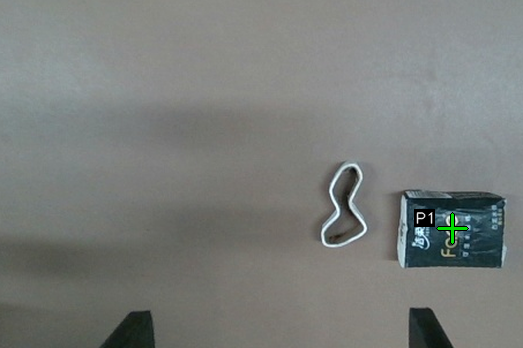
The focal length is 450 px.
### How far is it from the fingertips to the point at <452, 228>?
188 mm

